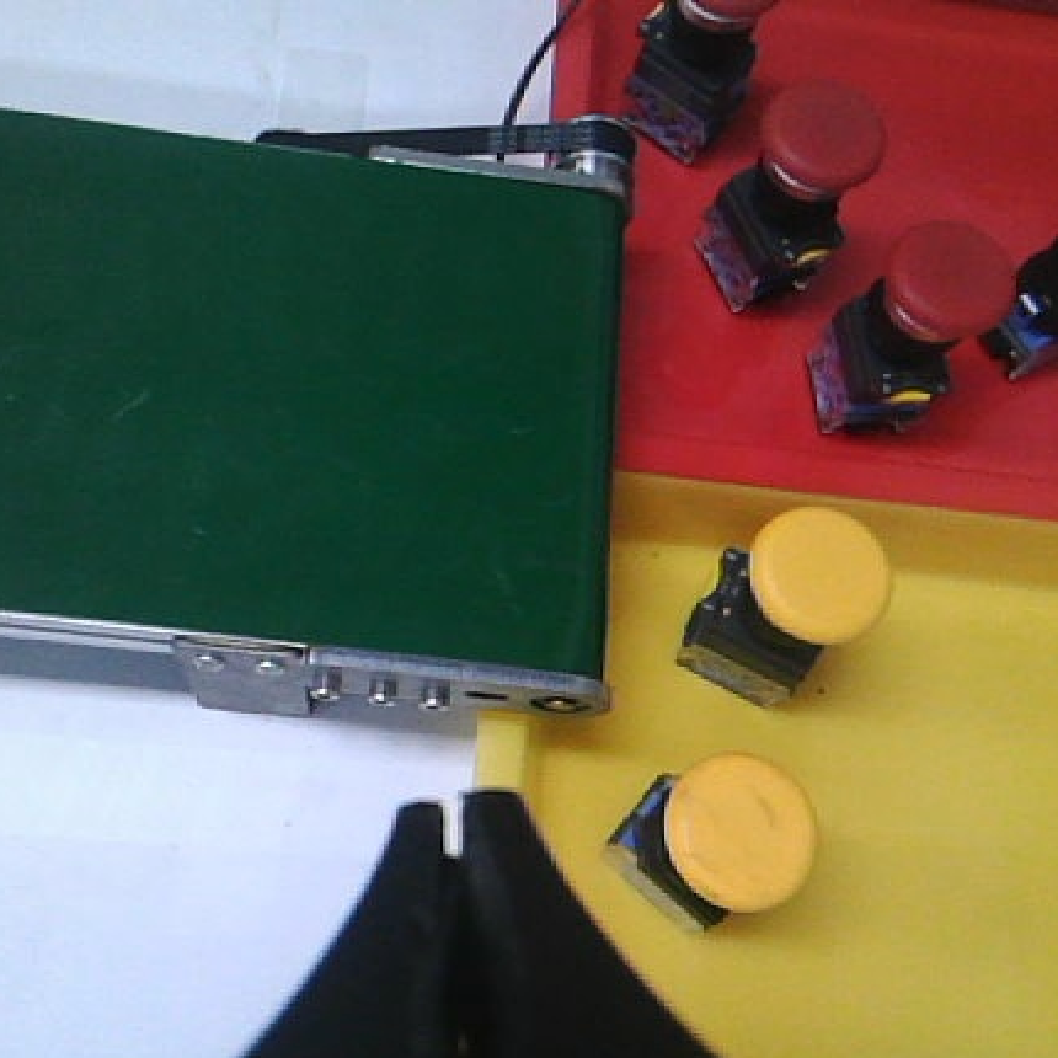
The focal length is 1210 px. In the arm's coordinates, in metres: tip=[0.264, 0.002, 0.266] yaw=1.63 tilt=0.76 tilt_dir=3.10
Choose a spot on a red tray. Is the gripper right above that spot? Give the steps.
Red tray: at (1002, 148)
Where the gripper would land: (396, 1013)
Gap right in the image ≈ 0.231 m
Gap up in the image ≈ 0.307 m
Image right, in the arm's axes = (cos(yaw), sin(yaw)) = (cos(1.63), sin(1.63)) = (-0.059, 0.998)
Image up, in the arm's axes = (-sin(yaw), cos(yaw)) = (-0.998, -0.059)
Move = gap right * image right + gap up * image up = 0.231 * (-0.059, 0.998) + 0.307 * (-0.998, -0.059) = (-0.320, 0.212) m
Target = tip + move = (0.264, 0.002) + (-0.320, 0.212) = (-0.056, 0.214) m
Distance to move = sqrt((-0.320)^2 + 0.212^2) = 0.384 m
Lined up (within 0.02 m)? 0.384 >= 0.02, so no
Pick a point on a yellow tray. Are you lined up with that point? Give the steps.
Yellow tray: at (1049, 985)
Where the gripper would land: (396, 1013)
Gap right in the image ≈ 0.193 m
Gap up in the image ≈ 0.006 m
Image right, in the arm's axes = (cos(yaw), sin(yaw)) = (cos(1.63), sin(1.63)) = (-0.059, 0.998)
Image up, in the arm's axes = (-sin(yaw), cos(yaw)) = (-0.998, -0.059)
Move = gap right * image right + gap up * image up = 0.193 * (-0.059, 0.998) + 0.006 * (-0.998, -0.059) = (-0.017, 0.192) m
Target = tip + move = (0.264, 0.002) + (-0.017, 0.192) = (0.247, 0.194) m
Distance to move = sqrt((-0.017)^2 + 0.192^2) = 0.193 m
Lined up (within 0.02 m)? 0.193 >= 0.02, so no
